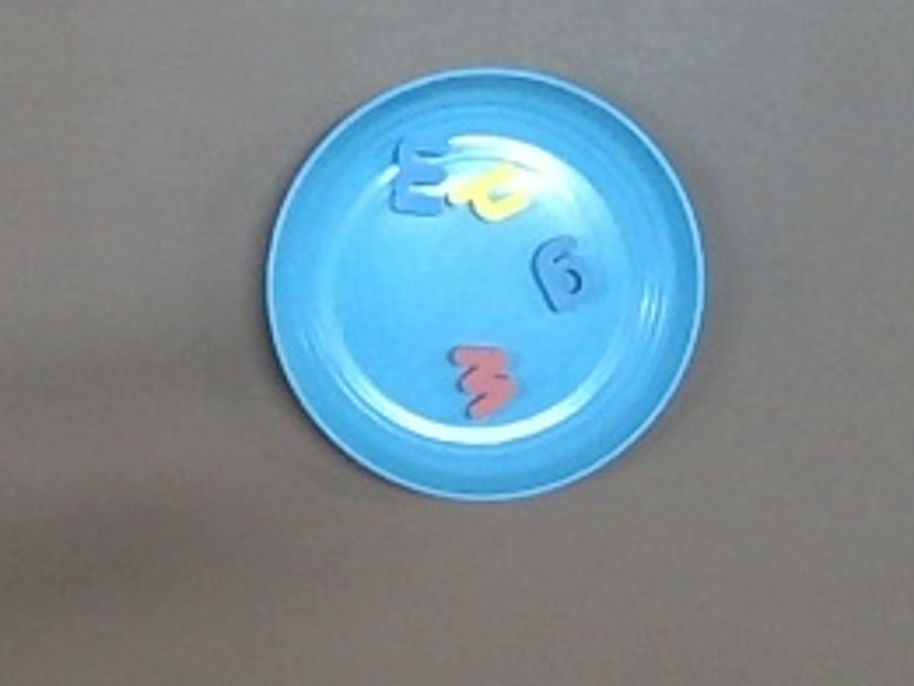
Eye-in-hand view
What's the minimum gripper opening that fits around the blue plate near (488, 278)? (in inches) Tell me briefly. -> The blue plate near (488, 278) measures 7.7 in across.
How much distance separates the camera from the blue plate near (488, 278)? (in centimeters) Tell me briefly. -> In this image, the depth of the blue plate near (488, 278) is roughly 63.2 cm.
